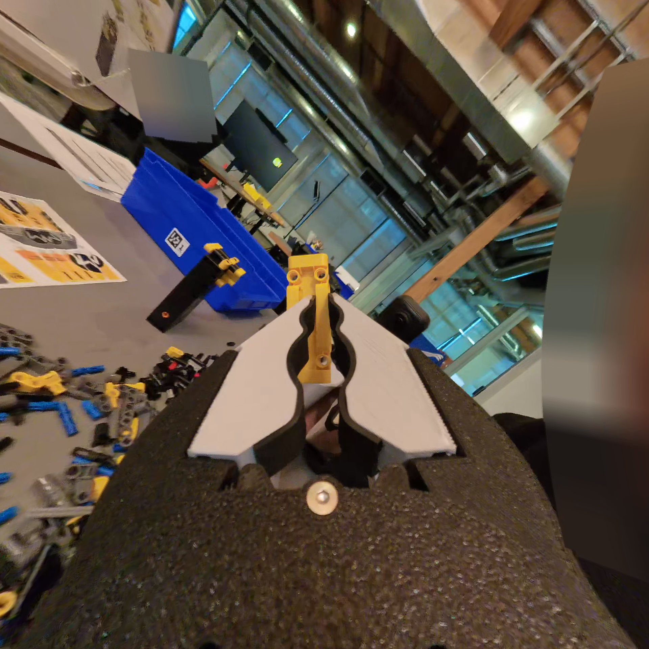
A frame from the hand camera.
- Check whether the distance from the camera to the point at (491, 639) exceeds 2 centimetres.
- yes
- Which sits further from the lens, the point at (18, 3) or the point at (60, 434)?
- the point at (18, 3)
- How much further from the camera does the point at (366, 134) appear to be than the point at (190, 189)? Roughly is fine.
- 427 centimetres
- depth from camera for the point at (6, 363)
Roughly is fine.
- 17 centimetres
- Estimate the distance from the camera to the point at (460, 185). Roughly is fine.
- 389 centimetres
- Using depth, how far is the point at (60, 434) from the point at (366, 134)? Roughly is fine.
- 588 centimetres
